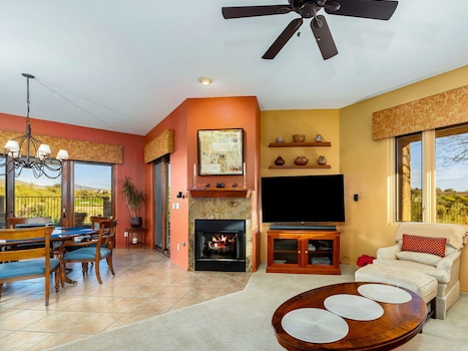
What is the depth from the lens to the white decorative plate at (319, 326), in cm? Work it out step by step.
Edge pixels: (281, 323), (348, 327)
True size parallel to the image plane: about 38.9 cm
Apparent size = sqrt((348 - 281)^2 + (327 - 323)^2) = 67 px
Focal length: about 240 px
Distance from the camera = focal length * true size / apparent size = 240 * 38.9 / 67 = 139.3 cm
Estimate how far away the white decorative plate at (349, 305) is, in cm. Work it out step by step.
Edge pixels: (323, 302), (383, 312)
True size parallel to the image plane: about 40.5 cm
Apparent size = sqrt((383 - 323)^2 + (312 - 302)^2) = 61 px
Distance from the camera = focal length * true size / apparent size = 240 * 40.5 / 61 = 159.3 cm
